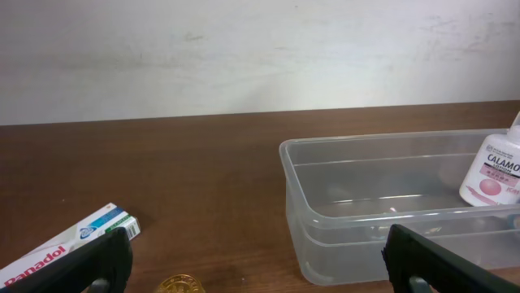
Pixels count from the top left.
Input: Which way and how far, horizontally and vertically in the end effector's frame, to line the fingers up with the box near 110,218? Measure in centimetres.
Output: Left by 17.2 cm, down by 13.4 cm.
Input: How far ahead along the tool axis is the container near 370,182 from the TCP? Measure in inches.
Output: 8.7 in.
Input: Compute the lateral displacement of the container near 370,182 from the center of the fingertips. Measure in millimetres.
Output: Right by 146 mm.
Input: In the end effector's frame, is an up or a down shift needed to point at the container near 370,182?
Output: Down.
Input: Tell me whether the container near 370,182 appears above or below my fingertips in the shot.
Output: Above.
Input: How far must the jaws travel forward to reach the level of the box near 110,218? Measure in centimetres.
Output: 16.3 cm.
